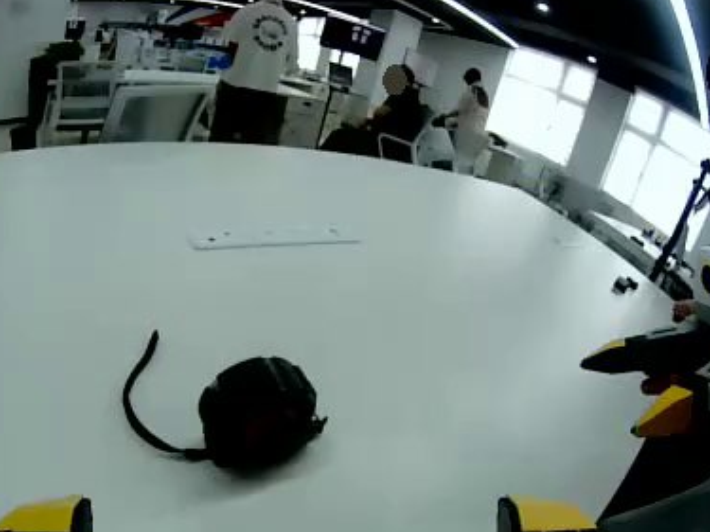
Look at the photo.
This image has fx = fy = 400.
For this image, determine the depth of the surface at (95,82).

2.382 meters.

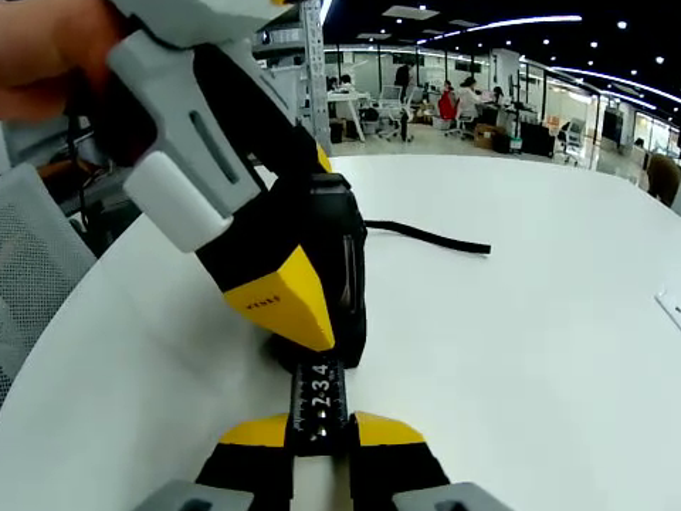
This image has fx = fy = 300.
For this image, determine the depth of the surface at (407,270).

0.225 meters.

